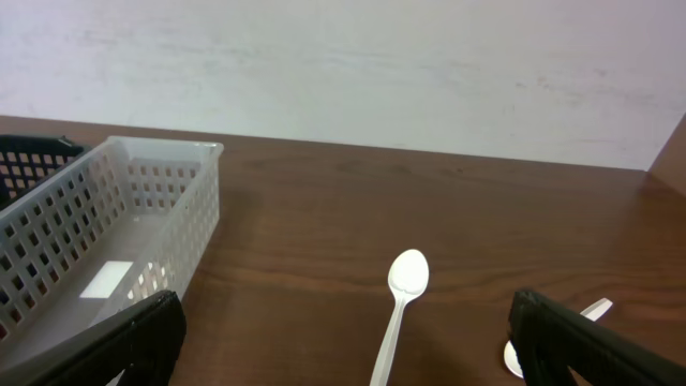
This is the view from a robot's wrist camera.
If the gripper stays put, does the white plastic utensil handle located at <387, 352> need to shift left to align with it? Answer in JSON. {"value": true}
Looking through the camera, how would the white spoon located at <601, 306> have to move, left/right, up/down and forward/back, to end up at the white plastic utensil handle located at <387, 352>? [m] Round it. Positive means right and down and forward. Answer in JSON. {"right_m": -0.22, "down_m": 0.02, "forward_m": -0.06}
